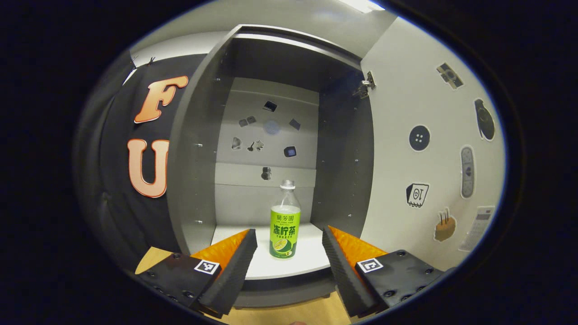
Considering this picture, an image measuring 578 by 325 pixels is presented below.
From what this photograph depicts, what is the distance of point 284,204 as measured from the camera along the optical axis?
0.271 m

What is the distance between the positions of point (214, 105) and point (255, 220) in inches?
17.07

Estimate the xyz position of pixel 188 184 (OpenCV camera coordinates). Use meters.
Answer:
(-0.158, 0.036, 0.186)

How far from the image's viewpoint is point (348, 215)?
1.124ft

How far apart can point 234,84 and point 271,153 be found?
33.5 centimetres

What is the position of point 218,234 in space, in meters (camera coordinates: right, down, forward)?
(-0.211, 0.243, 0.349)

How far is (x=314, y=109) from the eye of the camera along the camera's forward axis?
0.542 m

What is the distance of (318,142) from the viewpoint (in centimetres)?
53.5

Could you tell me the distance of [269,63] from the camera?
0.340 metres

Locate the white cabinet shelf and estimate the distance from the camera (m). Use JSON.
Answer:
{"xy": [311, 257], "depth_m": 0.290}

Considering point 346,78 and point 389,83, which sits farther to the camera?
point 346,78

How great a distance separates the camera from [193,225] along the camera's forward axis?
18.7 cm

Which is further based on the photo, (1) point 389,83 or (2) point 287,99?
(2) point 287,99

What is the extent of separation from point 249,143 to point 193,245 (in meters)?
0.379

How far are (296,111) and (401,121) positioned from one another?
1.281 feet

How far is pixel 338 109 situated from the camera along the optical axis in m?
0.415

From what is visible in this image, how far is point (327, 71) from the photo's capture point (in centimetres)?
35.5

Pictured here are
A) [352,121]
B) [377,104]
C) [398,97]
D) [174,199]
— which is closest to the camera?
[174,199]
